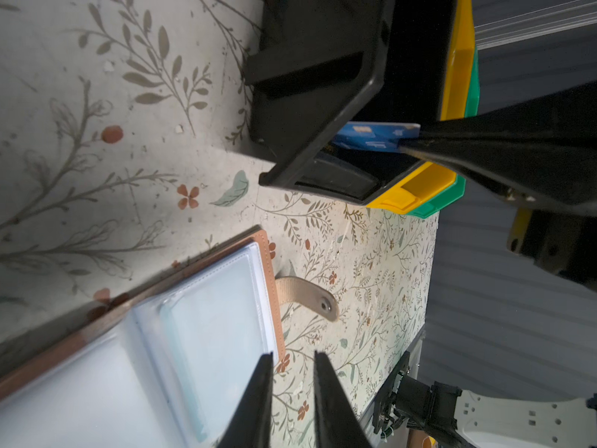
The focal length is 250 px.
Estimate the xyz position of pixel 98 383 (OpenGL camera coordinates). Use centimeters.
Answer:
(-7.6, -5.7, -9.3)

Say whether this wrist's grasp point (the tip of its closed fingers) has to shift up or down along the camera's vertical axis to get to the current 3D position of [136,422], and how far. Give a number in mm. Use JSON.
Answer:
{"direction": "down", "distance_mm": 31}

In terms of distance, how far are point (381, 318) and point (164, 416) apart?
35.1 centimetres

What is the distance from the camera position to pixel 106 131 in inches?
3.68

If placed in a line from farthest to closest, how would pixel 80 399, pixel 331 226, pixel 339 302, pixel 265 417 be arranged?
pixel 339 302
pixel 331 226
pixel 80 399
pixel 265 417

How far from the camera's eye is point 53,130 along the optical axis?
0.269 feet

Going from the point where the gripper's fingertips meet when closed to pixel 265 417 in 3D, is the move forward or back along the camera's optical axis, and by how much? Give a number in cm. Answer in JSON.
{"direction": "back", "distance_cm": 2.7}

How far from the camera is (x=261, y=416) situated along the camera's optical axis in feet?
0.217

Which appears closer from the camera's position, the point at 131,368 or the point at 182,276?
the point at 131,368

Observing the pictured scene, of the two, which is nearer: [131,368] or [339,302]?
[131,368]

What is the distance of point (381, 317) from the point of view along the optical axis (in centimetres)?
40.4

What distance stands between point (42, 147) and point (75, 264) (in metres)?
0.040

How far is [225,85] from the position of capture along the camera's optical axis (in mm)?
131

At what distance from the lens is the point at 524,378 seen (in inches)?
25.05

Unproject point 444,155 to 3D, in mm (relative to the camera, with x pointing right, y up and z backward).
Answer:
(70, 31, -122)

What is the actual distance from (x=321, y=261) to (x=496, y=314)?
672 mm

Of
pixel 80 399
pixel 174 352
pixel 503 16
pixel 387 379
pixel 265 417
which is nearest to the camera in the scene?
pixel 265 417

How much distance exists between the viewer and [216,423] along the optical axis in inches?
5.77

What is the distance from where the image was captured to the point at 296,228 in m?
0.196

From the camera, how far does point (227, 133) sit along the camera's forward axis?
0.444ft

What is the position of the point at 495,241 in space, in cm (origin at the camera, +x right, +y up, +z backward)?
(49.8, -4.2, -65.1)

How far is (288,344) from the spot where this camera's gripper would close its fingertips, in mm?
122

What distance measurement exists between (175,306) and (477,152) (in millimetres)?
149

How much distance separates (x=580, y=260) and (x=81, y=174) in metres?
0.211

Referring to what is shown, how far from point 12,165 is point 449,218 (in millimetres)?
804

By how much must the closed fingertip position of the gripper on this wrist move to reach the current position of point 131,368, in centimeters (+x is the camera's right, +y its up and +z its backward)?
(-6.6, -0.5, -0.6)
